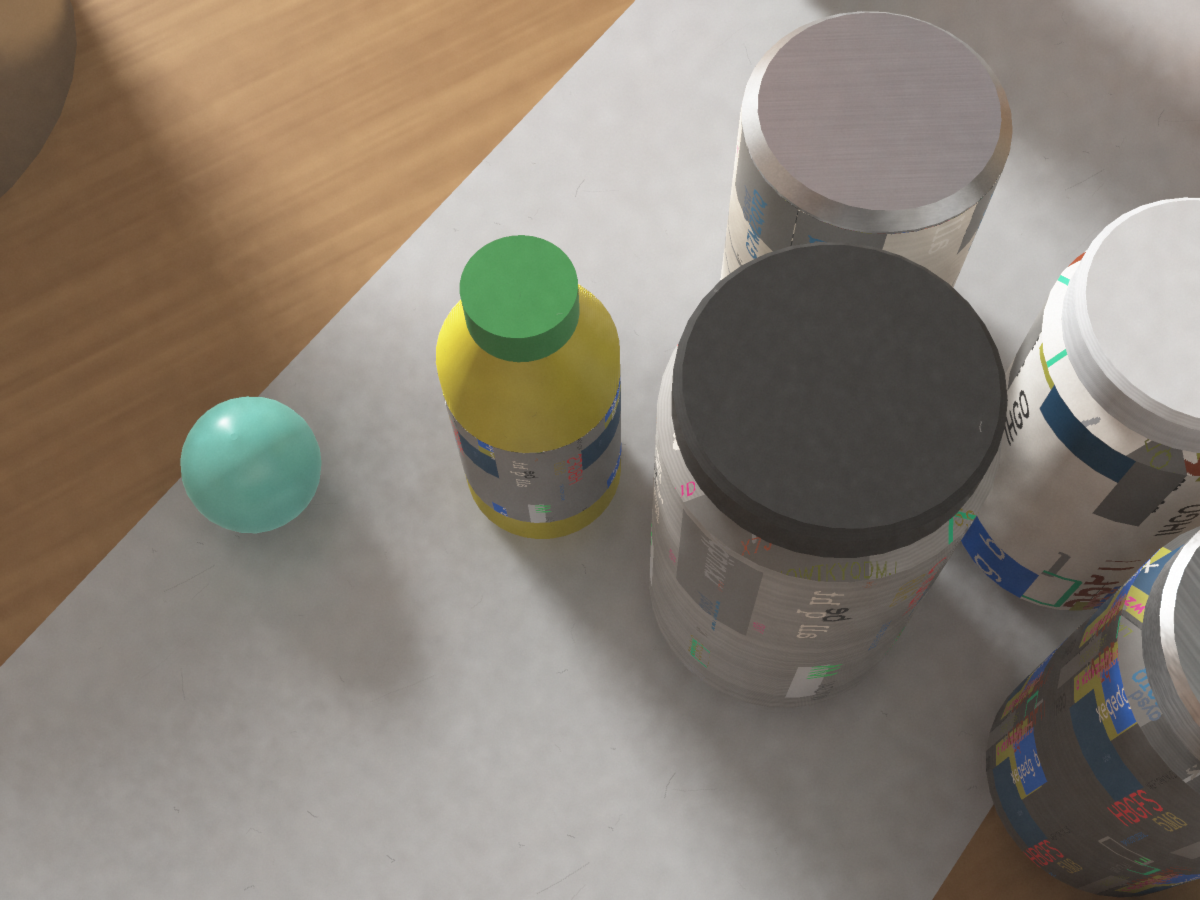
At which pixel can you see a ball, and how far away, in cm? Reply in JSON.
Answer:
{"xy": [250, 464], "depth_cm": 41.5}

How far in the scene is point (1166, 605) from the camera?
0.284m

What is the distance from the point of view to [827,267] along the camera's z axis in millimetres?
318

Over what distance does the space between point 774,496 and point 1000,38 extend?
0.305 m

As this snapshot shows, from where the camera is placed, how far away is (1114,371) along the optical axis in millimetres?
320

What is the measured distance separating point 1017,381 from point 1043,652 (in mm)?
105

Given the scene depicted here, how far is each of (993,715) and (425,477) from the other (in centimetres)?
19.4

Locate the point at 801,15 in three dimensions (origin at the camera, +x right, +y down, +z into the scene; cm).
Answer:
(7.7, -16.6, 53.1)

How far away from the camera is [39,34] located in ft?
1.625

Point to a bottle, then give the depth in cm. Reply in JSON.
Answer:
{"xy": [532, 389], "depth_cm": 36.4}

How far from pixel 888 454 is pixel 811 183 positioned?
10.0 cm

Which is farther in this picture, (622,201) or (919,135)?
(622,201)

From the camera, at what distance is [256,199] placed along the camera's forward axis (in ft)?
1.648

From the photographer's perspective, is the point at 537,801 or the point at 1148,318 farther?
the point at 537,801

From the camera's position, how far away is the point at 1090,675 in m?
0.318

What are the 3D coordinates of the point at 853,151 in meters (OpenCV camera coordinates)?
(0.068, -0.080, 0.373)

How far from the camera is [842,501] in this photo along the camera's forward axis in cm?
29.4

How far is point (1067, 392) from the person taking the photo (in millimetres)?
338

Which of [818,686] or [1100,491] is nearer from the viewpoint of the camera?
[1100,491]
